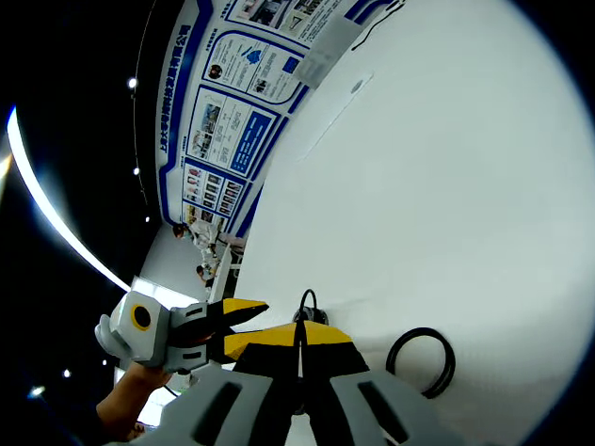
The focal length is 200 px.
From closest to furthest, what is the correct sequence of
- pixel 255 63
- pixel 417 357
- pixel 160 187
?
pixel 417 357 < pixel 255 63 < pixel 160 187

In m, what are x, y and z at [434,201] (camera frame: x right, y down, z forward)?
(0.094, -0.015, 0.113)

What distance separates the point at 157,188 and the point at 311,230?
3.952m

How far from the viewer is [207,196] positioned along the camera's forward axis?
3.245 m

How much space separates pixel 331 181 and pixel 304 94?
2036mm

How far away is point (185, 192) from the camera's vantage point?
10.444 ft

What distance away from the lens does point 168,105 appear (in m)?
1.830

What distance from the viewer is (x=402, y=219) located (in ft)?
0.451

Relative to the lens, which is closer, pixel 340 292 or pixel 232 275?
pixel 340 292

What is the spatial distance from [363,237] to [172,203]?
417.7 cm

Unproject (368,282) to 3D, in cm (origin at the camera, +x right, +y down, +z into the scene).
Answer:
(5.6, 4.7, 14.6)

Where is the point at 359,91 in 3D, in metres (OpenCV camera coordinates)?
(0.119, -0.259, 0.316)

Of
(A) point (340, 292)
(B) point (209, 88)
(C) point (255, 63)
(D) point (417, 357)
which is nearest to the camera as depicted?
(D) point (417, 357)

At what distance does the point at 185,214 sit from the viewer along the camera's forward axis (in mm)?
3687

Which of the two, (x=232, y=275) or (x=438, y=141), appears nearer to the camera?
(x=438, y=141)

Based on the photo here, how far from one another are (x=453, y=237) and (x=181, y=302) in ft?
14.577

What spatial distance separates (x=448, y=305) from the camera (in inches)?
3.10

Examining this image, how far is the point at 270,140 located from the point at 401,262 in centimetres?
250.3

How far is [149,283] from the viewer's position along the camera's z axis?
3238mm

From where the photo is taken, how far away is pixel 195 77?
1.584 m

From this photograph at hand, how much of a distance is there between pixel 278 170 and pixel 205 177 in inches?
101.11

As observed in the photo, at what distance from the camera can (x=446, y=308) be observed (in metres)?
0.079

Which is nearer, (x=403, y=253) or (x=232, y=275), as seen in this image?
(x=403, y=253)
